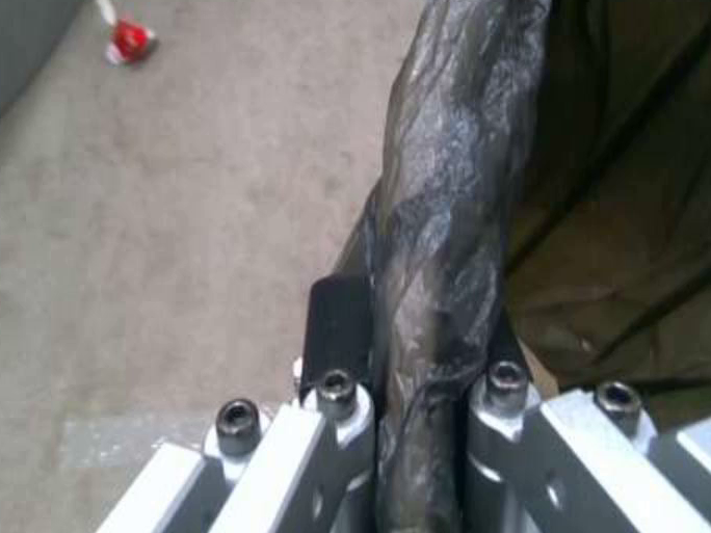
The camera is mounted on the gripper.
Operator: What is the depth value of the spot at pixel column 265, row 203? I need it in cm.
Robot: 74.4 centimetres
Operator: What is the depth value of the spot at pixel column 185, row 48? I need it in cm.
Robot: 99.7 centimetres
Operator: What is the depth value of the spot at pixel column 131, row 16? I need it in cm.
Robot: 107.4 centimetres
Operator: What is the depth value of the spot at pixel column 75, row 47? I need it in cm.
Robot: 101.8 centimetres
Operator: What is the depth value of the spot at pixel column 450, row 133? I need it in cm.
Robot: 12.1 centimetres
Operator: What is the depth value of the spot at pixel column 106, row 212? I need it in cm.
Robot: 76.3 centimetres
